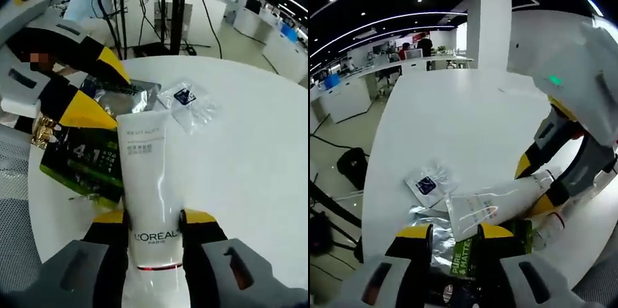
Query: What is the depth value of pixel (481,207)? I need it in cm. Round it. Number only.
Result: 15
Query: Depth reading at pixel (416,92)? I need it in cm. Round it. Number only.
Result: 45
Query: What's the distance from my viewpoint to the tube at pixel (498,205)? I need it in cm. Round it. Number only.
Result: 15
